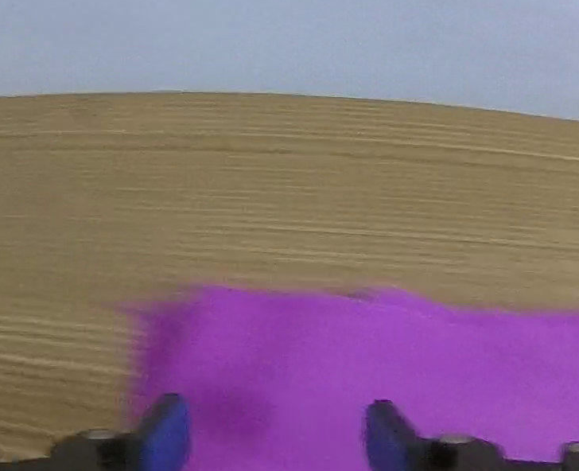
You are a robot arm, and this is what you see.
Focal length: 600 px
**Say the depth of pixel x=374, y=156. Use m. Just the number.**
0.388

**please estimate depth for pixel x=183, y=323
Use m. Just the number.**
0.280

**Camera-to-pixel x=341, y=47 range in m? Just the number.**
0.412

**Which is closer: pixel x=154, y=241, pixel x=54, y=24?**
pixel x=154, y=241

